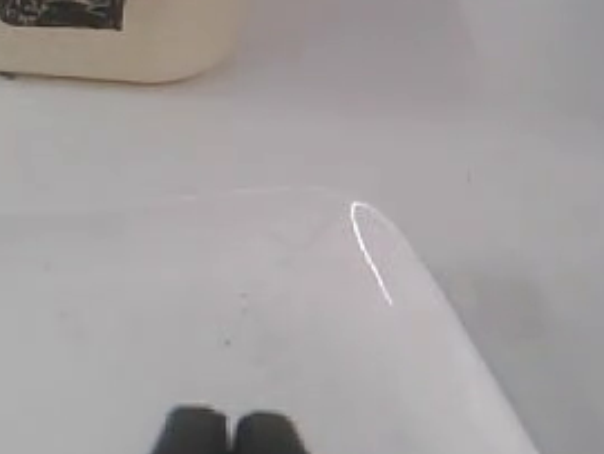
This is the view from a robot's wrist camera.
How far back from the lens is the point at [379, 233] (cm)? -> 41.7
How far back from the lens is the point at [486, 197] (cm)? -> 47.0
How far back from the lens is the point at [5, 204] (cm)? -> 41.7
